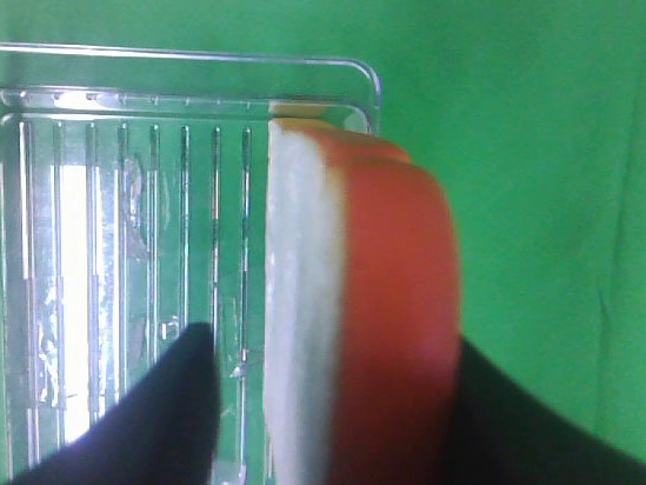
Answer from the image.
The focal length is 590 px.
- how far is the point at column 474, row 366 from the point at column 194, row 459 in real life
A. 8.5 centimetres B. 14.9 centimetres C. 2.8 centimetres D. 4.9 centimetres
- D. 4.9 centimetres
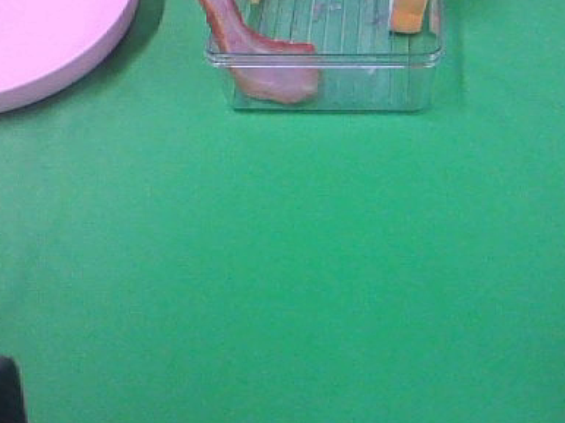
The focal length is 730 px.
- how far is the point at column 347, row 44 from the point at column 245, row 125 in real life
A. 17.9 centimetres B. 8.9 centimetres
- B. 8.9 centimetres
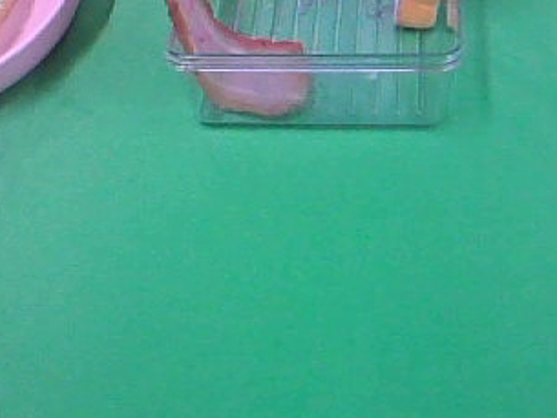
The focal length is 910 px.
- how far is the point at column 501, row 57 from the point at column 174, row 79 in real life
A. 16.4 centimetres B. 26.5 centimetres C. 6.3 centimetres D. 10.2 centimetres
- A. 16.4 centimetres
